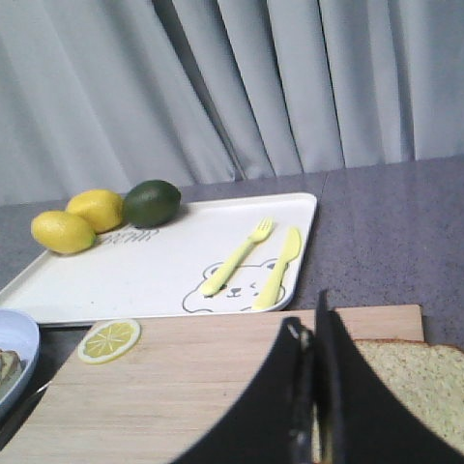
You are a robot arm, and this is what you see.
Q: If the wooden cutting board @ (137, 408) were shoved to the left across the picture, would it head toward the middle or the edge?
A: The edge.
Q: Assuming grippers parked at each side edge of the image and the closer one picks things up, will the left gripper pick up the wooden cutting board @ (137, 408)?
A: Yes.
